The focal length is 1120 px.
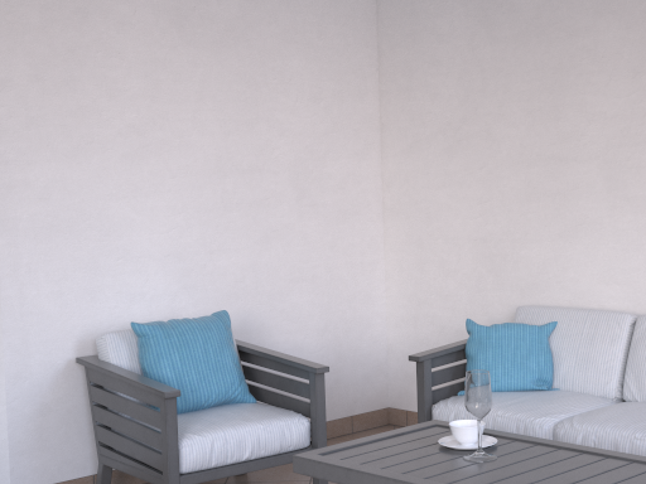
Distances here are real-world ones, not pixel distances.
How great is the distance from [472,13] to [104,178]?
206cm

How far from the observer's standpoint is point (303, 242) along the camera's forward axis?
5.92 meters

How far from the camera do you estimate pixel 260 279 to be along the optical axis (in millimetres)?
5730

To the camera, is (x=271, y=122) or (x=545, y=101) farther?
(x=271, y=122)

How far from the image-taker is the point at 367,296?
245 inches

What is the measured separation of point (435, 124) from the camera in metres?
5.96

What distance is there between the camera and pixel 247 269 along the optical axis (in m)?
5.67

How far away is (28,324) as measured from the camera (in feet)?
16.0

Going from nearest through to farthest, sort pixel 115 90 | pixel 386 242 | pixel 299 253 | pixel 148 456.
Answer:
pixel 148 456 → pixel 115 90 → pixel 299 253 → pixel 386 242

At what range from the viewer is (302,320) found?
5918mm

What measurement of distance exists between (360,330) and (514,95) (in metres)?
1.57

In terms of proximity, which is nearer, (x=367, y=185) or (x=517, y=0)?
(x=517, y=0)

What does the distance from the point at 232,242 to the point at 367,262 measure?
945 mm

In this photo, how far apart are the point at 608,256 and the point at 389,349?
1.58 m

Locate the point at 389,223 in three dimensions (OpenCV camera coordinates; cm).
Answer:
(37, -10, 627)

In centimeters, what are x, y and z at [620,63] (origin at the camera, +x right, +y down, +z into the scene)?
(136, -82, 509)

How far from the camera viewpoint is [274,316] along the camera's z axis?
5.79 m

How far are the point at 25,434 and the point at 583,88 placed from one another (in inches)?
117

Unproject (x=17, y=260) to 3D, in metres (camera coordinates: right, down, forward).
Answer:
(-1.31, 0.08, 4.85)

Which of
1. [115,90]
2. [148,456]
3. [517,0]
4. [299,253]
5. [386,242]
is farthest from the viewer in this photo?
[386,242]

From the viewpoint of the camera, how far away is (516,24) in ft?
18.1

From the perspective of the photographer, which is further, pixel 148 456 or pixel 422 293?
pixel 422 293

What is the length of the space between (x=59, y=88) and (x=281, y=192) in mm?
1334
